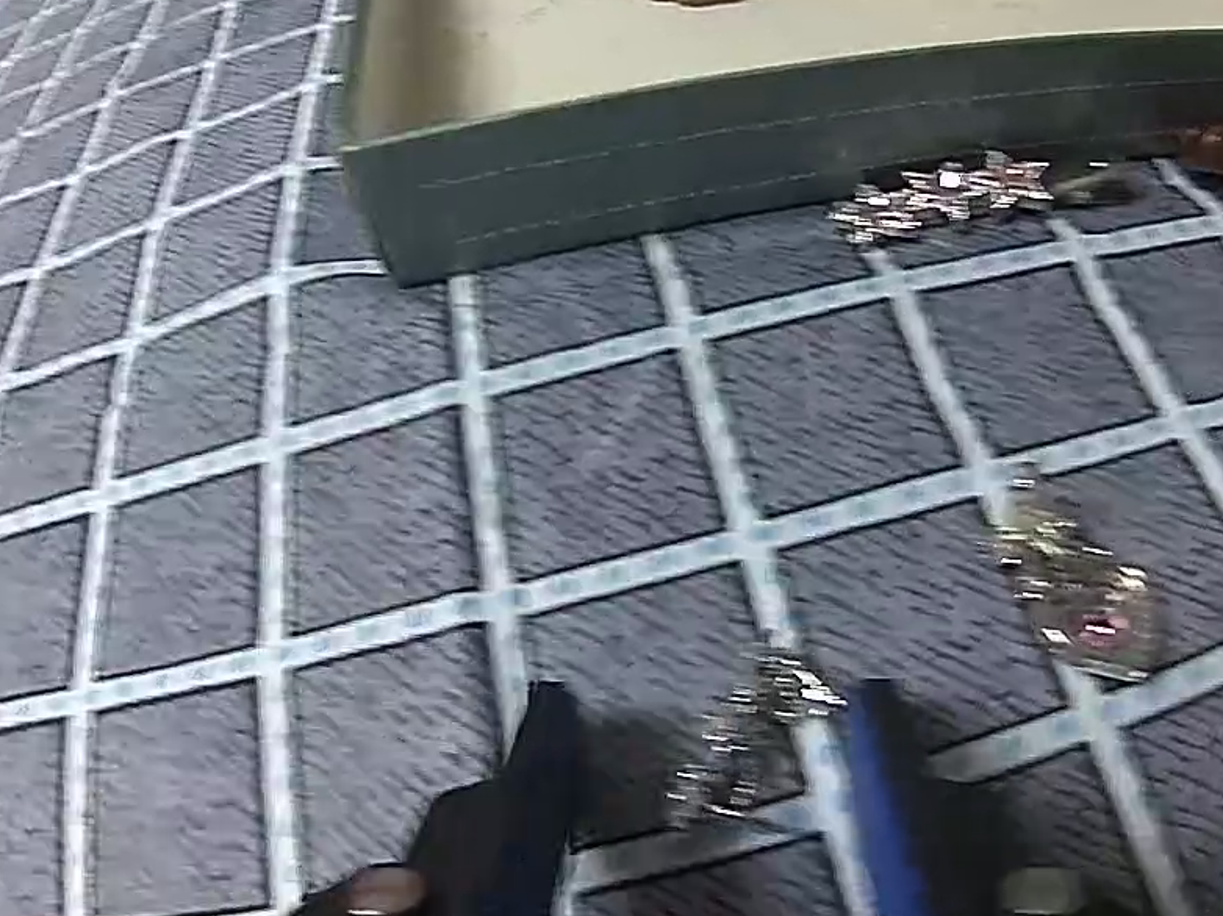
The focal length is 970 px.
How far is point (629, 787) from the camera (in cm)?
12.7
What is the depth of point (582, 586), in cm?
14.6
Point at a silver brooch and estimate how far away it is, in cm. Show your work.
Pixel: (742, 743)
Endpoints: (670, 825), (809, 668)
Apparent size = sqrt((809 - 670)^2 + (825 - 668)^2) = 210 px
Actual size ≈ 3.0 cm
Depth = focal length * actual size / apparent size = 970 * 3.0 / 210 = 13.9 cm
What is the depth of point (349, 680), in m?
0.138
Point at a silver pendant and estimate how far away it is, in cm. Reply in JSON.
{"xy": [1097, 616], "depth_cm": 13.5}
